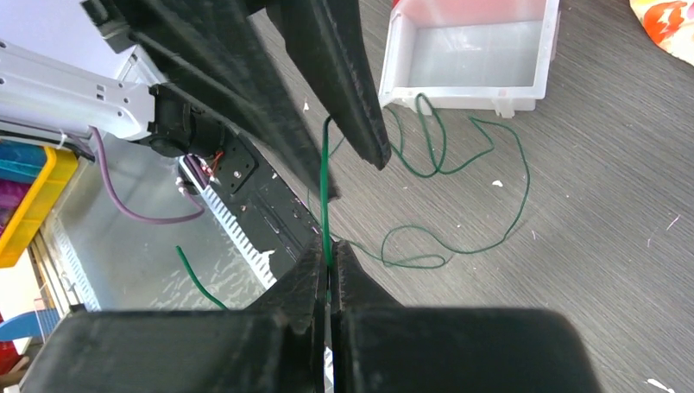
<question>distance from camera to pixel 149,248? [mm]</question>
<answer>664 mm.</answer>
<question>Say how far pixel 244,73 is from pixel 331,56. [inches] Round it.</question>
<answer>1 in.</answer>
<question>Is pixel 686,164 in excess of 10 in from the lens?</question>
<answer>Yes.</answer>
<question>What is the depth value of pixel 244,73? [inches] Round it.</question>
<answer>4 in.</answer>
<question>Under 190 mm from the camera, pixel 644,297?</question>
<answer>No.</answer>
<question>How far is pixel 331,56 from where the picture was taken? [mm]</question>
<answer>106 mm.</answer>
